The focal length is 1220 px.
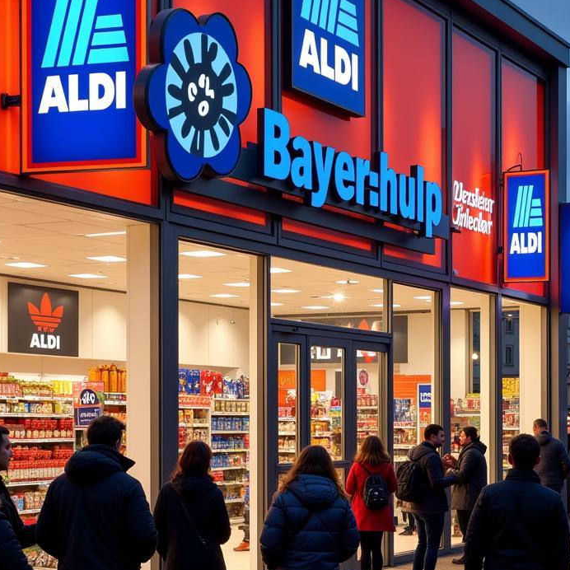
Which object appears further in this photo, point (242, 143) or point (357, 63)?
point (357, 63)

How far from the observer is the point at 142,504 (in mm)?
6602

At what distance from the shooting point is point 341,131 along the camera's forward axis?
14.9 metres

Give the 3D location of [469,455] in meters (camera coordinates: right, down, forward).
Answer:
(2.16, 2.01, 14.19)

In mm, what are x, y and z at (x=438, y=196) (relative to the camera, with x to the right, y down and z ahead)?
(2056, -1185, 16291)

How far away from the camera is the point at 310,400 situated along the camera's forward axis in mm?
14057

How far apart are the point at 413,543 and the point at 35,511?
20.1 feet

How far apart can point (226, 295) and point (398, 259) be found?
236cm

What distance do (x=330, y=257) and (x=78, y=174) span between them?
4.38 metres

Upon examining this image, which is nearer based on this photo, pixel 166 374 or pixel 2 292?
pixel 166 374

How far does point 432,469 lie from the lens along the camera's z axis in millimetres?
13199

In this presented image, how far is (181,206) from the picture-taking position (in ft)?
38.8

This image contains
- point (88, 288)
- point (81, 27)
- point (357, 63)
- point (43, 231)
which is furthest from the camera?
point (88, 288)

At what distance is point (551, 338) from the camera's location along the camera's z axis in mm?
20998

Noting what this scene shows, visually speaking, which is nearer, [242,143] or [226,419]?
[242,143]

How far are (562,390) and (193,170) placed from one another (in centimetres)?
1194

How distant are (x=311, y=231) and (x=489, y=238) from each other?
5.53 metres

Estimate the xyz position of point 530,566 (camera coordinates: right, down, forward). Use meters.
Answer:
(1.46, 1.67, 7.13)

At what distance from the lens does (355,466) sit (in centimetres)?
1282

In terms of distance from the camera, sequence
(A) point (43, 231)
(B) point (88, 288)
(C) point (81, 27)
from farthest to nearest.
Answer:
1. (B) point (88, 288)
2. (A) point (43, 231)
3. (C) point (81, 27)

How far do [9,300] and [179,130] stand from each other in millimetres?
6804

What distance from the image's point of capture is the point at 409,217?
51.1ft

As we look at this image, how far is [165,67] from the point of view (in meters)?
10.4
